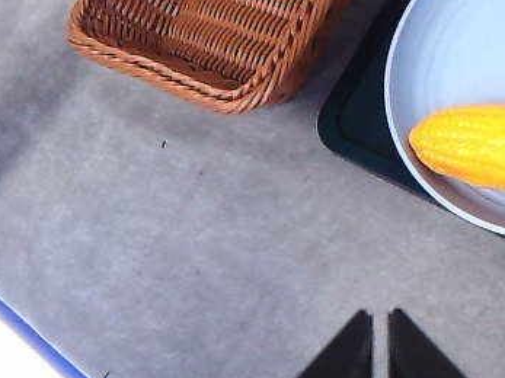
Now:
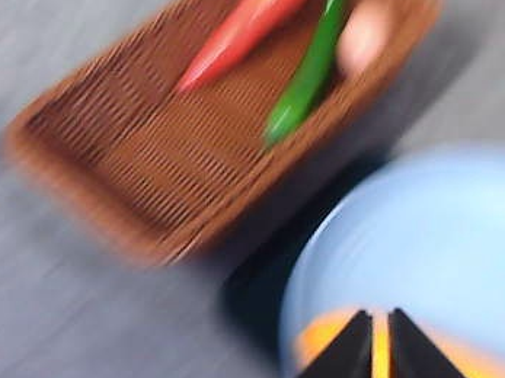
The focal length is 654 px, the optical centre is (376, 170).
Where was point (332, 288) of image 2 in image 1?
[429, 83]
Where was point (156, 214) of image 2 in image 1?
[236, 65]
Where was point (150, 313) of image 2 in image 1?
[263, 158]
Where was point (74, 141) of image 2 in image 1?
[137, 17]
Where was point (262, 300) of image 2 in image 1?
[364, 116]
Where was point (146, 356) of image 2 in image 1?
[272, 197]
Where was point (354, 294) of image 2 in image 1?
[454, 83]
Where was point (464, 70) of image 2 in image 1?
out of view
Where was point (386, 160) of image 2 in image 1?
out of view
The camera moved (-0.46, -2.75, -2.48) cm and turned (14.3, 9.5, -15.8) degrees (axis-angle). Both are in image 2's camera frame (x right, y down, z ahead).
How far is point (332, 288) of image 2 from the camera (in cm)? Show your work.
Same point in image 1: (429, 83)
Lens distortion: small
Corrected for the turn = (429, 83) rotated by (-14.3, -9.5, 15.8) degrees = (320, 248)
Disparity in y = 248 - 288 = -40 px
Pixels from centre = 248 - 170 = 78 px
Depth = (focal length * move down - pixels from centre * move ahead) / disparity = (654 * (-2.75) - 78 * (-2.48)) / (-40) = (-1798.5 - (-193.44)) / (-40) = -1605.06 / (-40) = 40.1 cm
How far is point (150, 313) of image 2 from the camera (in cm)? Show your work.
Same point in image 1: (263, 158)
Lens distortion: small
Corrected for the turn = (263, 158) rotated by (-14.3, -9.5, 15.8) degrees = (129, 277)
Disparity in y = 277 - 313 = -36 px
Pixels from centre = 277 - 170 = 107 px
Depth = (focal length * move down - pixels from centre * move ahead) / disparity = (654 * (-2.75) - 107 * (-2.48)) / (-36) = (-1798.5 - (-265.36)) / (-36) = -1533.14 / (-36) = 42.6 cm
